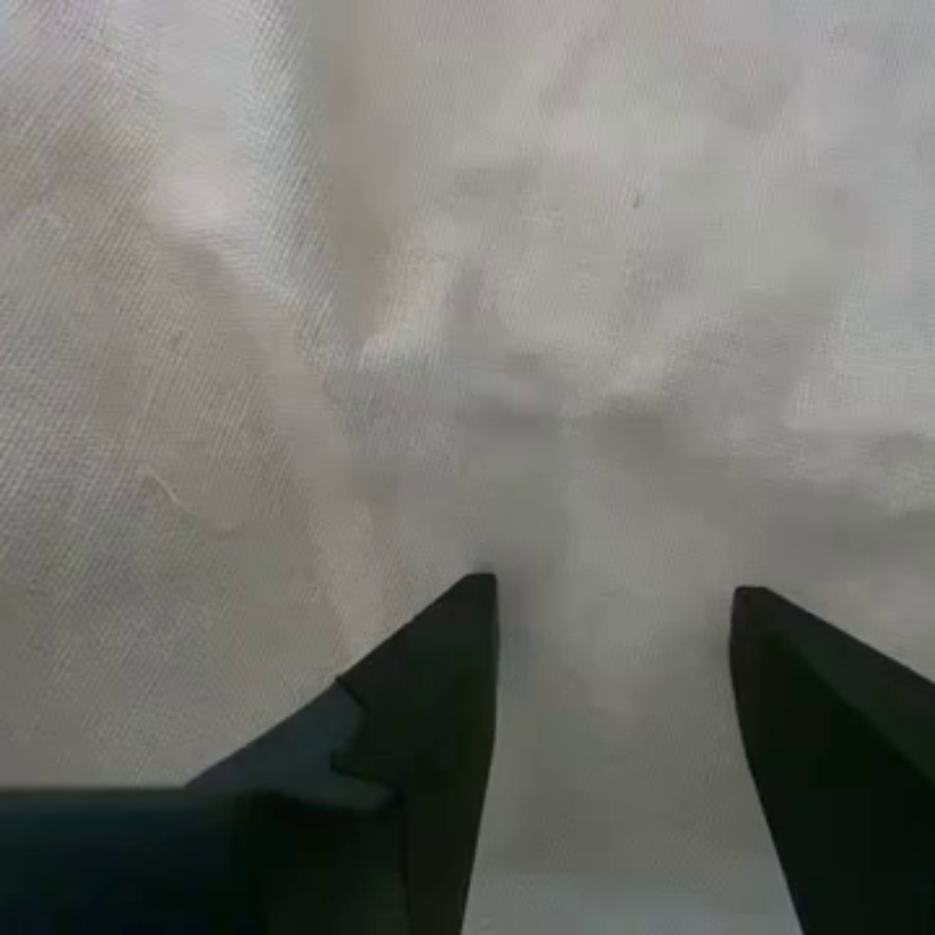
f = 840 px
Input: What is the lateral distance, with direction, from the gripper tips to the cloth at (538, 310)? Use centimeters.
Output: Left 1.1 cm.
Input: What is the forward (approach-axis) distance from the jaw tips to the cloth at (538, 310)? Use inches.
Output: 1.0 in.
